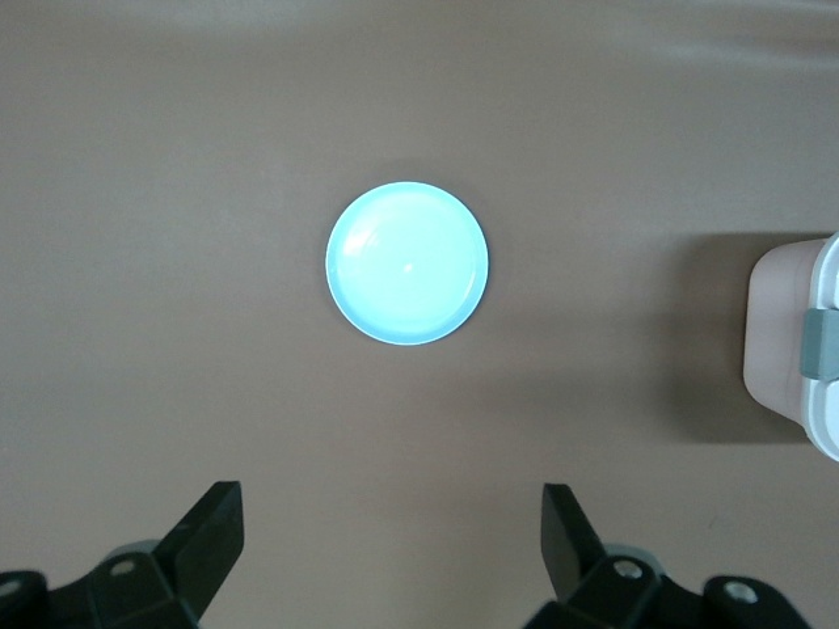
the blue plate width, estimated (metres) ... 0.189
camera depth of the box (metres) ... 0.492
the blue plate @ (407, 261) → the box @ (799, 340) length (metres) ... 0.408
the blue plate depth value (metres) ... 0.591
